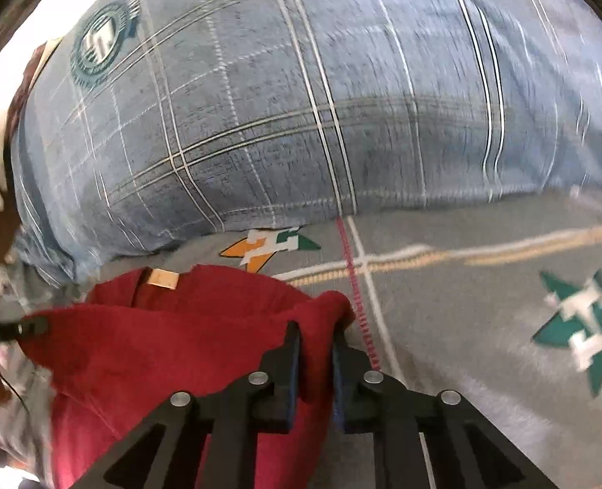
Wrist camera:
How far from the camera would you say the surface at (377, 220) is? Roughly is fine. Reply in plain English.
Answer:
About 220mm.
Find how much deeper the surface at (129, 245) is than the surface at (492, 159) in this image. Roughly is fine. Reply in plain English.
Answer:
The surface at (129, 245) is 138mm farther back.
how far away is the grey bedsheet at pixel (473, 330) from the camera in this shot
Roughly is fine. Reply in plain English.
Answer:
It's about 115mm away.
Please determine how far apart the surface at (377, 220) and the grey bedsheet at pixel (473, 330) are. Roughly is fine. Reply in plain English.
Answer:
About 130mm apart.
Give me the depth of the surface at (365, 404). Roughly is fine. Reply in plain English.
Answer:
I'd estimate 67mm.
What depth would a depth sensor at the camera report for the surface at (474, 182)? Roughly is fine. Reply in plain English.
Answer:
195mm, roughly.
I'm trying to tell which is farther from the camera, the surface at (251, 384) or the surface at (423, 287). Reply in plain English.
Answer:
I'd go with the surface at (423, 287).
